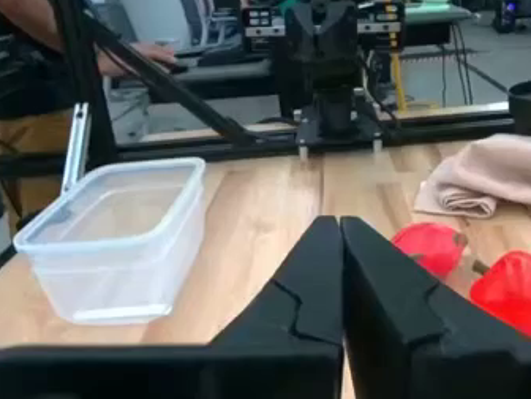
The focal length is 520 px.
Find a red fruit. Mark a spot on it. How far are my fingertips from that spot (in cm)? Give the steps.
Where the fingertips would meet: pixel (346, 237), depth ~ 10.9 cm
Red fruit: pixel (429, 241), depth ~ 40.9 cm
Ahead = object depth - fingertip depth = 40.9 - 10.9 = 30.0 cm
Right of the fingertips ~ 9.5 cm
Down from the fingertips ~ 5.4 cm
Total distance = sqrt(ahead**2 + right**2 + down**2) = sqrt(30.0**2 + 9.5**2 + 5.4**2) = 31.9 cm
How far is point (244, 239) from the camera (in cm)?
53.2
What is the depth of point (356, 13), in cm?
55.3
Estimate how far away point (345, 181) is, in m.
0.644
